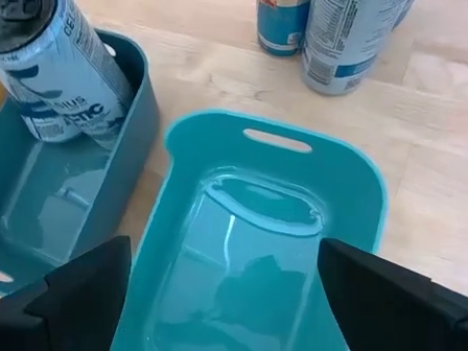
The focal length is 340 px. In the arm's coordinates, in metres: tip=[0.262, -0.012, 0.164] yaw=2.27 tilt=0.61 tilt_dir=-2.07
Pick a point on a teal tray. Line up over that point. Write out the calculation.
Teal tray: pixel (261, 250)
Going straight down, the gripper lands at: (260, 254)
Gap right in the image ~ 0.000 m
Gap up in the image ~ 0.004 m
Image right, in the arm's axes = (cos(yaw), sin(yaw)) = (cos(2.27), sin(2.27)) = (-0.644, 0.765)
Image up, in the arm's axes = (-sin(yaw), cos(yaw)) = (-0.765, -0.644)
Move = gap right * image right + gap up * image up = 0.000 * (-0.644, 0.765) + 0.004 * (-0.765, -0.644) = (-0.003, -0.003) m
New position = tip + move = (0.262, -0.012) + (-0.003, -0.003) = (0.259, -0.015) m
Distance to move = sqrt((-0.003)**2 + (-0.003)**2) = 0.004 m
Lined up before moving (within 0.02 m)? 0.004 < 0.02, so yes
